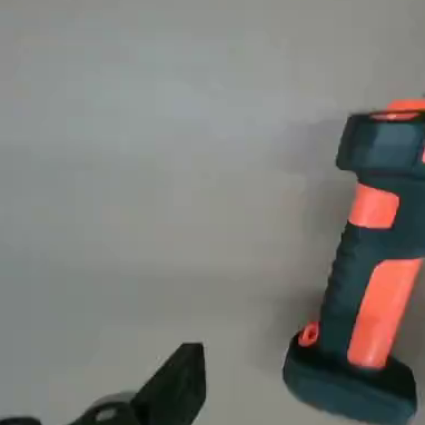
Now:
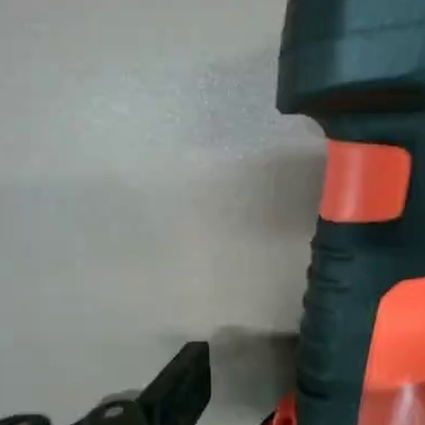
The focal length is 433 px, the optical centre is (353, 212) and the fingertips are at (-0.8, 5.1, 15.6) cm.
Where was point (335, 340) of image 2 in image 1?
[346, 287]
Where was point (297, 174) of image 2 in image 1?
[340, 196]
